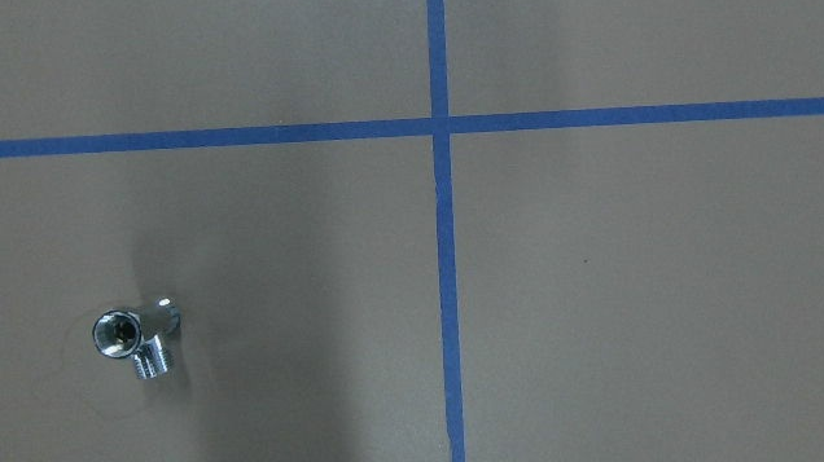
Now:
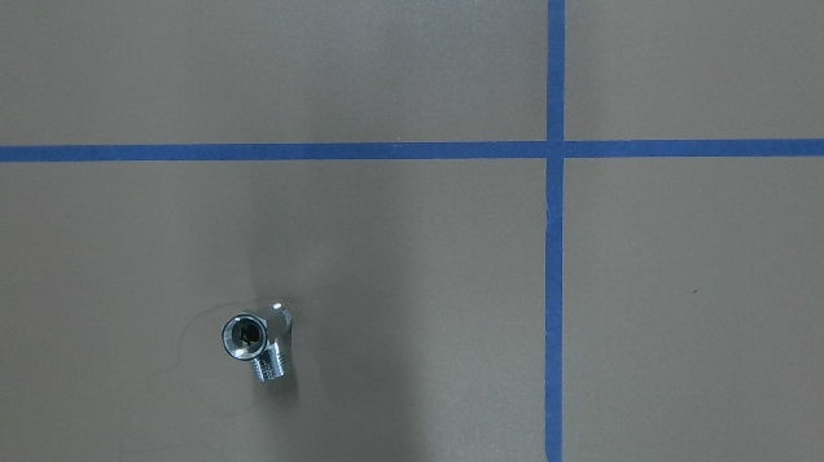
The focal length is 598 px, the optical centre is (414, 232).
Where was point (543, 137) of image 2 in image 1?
[428, 114]
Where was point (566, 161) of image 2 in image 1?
[452, 137]
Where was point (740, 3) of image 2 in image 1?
out of view
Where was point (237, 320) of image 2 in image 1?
[109, 317]
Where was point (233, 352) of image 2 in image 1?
[105, 350]
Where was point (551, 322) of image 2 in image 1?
[446, 301]
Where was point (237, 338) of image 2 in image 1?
[112, 336]
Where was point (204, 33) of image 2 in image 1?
[69, 19]
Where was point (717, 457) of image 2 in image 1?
[616, 425]
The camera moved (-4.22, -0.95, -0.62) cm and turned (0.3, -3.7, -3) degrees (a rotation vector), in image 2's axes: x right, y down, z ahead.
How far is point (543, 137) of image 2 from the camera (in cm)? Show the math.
In image 1: (428, 114)
Lens distortion: small
Without the rotation = (428, 114) rotated by (-0.3, 3.7, 3) degrees = (473, 119)
Shift in x = 473 - 543 = -70 px
Pixels from centre = 473 - 414 = 59 px
Depth = (focal length * move right - pixels from centre * move ahead) / shift = (598 * (-4.22) - 59 * (-0.62)) / (-70) = (-2523.56 - (-36.58)) / (-70) = -2486.98 / (-70) = 35.5 cm
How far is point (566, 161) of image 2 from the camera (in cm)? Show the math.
In image 1: (452, 137)
Lens distortion: small
Without the rotation = (452, 137) rotated by (-0.3, 3.7, 3) degrees = (496, 143)
Shift in x = 496 - 566 = -70 px
Pixels from centre = 496 - 414 = 82 px
Depth = (focal length * move right - pixels from centre * move ahead) / shift = (598 * (-4.22) - 82 * (-0.62)) / (-70) = (-2523.56 - (-50.84)) / (-70) = -2472.72 / (-70) = 35.3 cm
